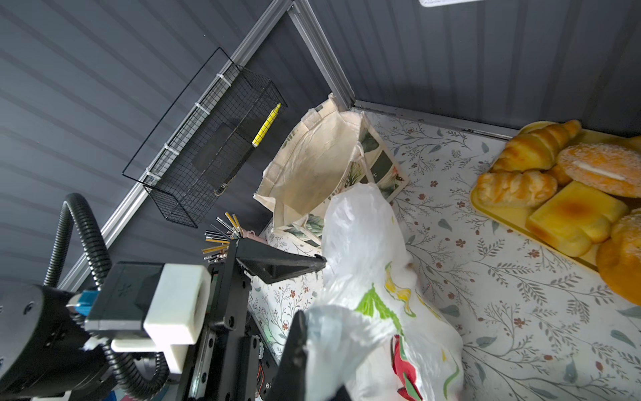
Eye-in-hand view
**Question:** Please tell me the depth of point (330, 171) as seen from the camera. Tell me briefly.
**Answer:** Roughly 0.605 m from the viewpoint.

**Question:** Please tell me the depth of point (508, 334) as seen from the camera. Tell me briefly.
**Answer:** Roughly 0.368 m from the viewpoint.

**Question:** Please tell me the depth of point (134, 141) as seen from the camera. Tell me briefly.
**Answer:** Roughly 0.525 m from the viewpoint.

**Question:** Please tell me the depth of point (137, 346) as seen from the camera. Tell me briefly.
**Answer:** Roughly 0.112 m from the viewpoint.

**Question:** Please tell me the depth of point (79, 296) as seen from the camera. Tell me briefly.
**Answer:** Roughly 0.146 m from the viewpoint.

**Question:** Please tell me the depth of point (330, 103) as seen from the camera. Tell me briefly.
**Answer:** Roughly 0.487 m from the viewpoint.

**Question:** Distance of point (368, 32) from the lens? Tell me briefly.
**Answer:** Somewhere near 0.560 m.

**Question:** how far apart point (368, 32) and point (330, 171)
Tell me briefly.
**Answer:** Around 0.335 m, point to point.

